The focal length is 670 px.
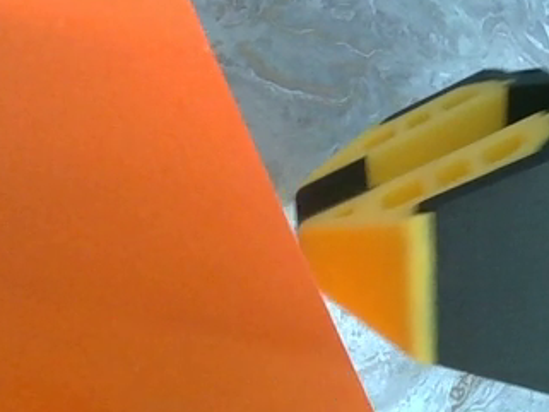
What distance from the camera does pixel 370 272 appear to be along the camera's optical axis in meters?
0.139

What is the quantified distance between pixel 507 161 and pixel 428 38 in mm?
155

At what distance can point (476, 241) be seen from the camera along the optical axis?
128 mm

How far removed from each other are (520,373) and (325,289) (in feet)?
0.152

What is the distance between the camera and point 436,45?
0.904ft

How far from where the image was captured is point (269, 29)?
0.202m

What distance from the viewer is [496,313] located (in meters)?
0.133

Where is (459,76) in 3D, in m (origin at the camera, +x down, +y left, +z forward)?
(-0.057, -0.081, 0.289)

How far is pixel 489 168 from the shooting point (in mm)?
130

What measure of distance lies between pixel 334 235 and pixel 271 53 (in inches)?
3.08

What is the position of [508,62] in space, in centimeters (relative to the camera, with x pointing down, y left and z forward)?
(-7.2, -11.7, 32.9)

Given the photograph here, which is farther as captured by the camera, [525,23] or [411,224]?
[525,23]

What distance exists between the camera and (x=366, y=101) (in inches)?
9.30

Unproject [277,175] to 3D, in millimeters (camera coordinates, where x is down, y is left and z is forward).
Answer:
(-9, -1, 200)

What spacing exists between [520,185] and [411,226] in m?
0.022

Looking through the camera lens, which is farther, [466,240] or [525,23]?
[525,23]

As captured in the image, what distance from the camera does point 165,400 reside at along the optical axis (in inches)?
3.74

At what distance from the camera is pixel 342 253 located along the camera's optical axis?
0.144 metres

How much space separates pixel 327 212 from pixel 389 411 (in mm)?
113

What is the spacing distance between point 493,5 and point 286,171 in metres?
0.178
